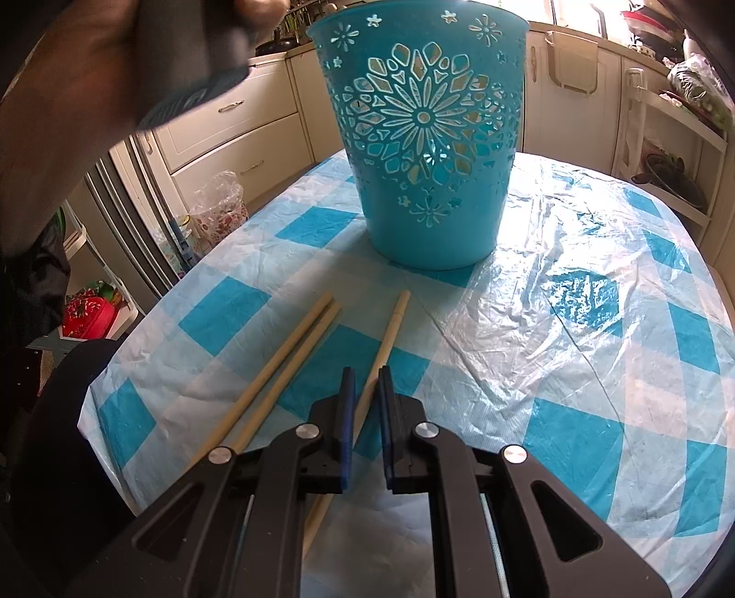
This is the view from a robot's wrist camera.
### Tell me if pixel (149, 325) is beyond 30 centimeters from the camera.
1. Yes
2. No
2.

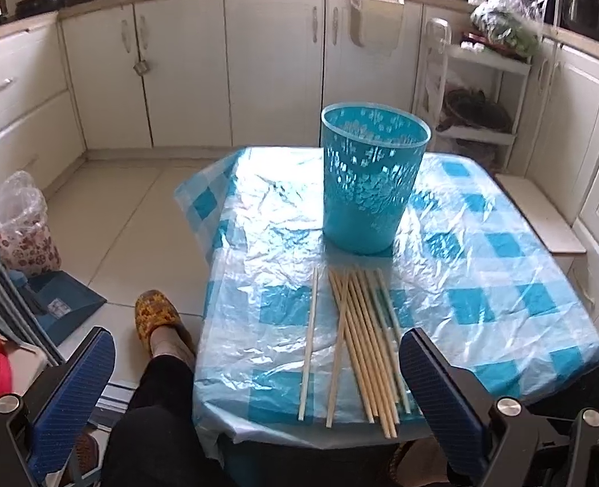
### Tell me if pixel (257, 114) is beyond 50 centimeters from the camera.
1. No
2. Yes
2.

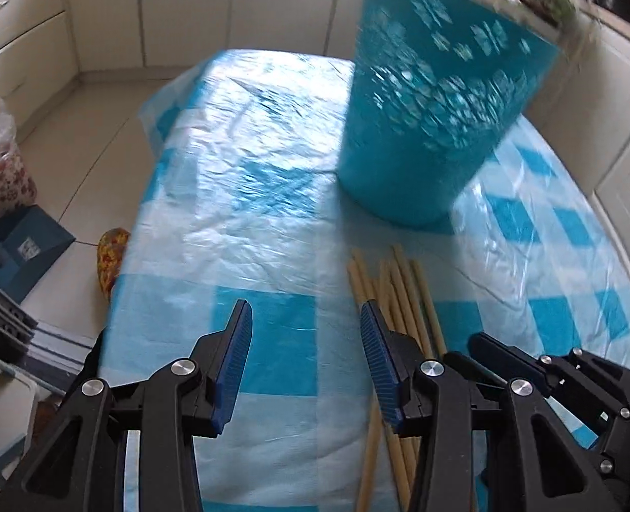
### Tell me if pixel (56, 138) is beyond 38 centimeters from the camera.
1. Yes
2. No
1.

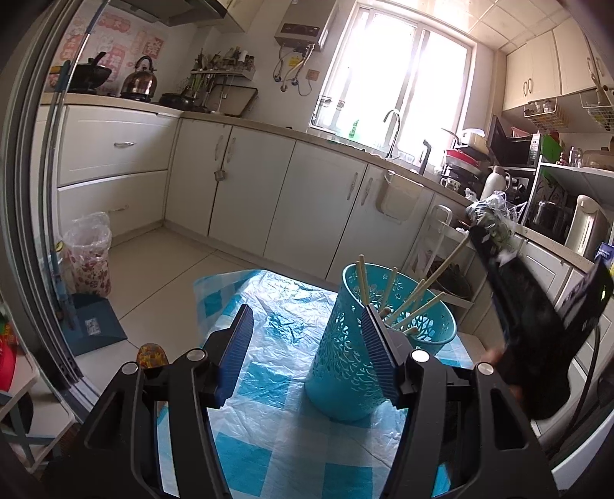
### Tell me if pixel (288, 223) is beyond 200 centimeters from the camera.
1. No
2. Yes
1.

